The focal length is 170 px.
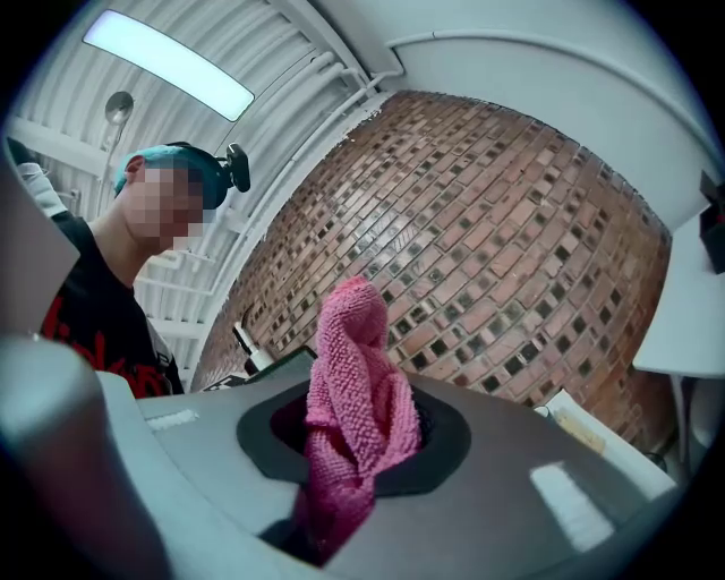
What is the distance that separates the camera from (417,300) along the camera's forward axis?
0.56m

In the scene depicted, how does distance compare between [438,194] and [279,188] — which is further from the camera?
[279,188]

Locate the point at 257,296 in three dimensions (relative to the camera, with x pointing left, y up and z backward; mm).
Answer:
(723, -88, -1087)

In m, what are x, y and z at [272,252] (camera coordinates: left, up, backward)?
(0.614, 0.219, -1.096)

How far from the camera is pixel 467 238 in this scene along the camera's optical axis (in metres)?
0.51

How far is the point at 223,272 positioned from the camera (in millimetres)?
1291

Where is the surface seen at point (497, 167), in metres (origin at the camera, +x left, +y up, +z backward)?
(-0.530, 0.453, -0.479)

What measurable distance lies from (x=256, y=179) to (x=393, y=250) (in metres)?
1.48

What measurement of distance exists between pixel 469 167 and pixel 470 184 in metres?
0.09

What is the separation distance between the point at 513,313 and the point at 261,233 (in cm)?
162.0

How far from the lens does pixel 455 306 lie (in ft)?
1.61

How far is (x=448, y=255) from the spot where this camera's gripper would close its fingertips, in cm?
54.2

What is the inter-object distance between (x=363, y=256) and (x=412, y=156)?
1.774ft

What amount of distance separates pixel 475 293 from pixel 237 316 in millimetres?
1583

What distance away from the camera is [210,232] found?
1.09 m

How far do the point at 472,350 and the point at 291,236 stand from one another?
42.65 inches

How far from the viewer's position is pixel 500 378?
37.8 cm

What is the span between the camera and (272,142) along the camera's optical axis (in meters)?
1.09

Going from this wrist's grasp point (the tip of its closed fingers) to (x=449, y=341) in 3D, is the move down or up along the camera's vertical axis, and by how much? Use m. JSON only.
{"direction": "down", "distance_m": 0.127}

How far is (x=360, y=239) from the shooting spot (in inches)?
28.78

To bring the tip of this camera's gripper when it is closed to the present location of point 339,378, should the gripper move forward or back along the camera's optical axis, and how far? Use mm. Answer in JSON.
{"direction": "back", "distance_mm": 39}

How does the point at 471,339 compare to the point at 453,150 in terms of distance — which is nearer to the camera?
the point at 471,339

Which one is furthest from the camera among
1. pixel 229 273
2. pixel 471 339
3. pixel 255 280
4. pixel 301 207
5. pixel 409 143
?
pixel 229 273

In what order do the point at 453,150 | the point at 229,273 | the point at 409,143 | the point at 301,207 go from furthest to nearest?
the point at 229,273 > the point at 301,207 > the point at 409,143 > the point at 453,150

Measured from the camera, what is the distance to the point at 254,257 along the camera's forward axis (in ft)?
4.07

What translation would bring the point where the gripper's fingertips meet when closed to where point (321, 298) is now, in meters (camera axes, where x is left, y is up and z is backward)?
(0.179, -0.016, -0.672)

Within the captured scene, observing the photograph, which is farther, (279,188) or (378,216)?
(279,188)
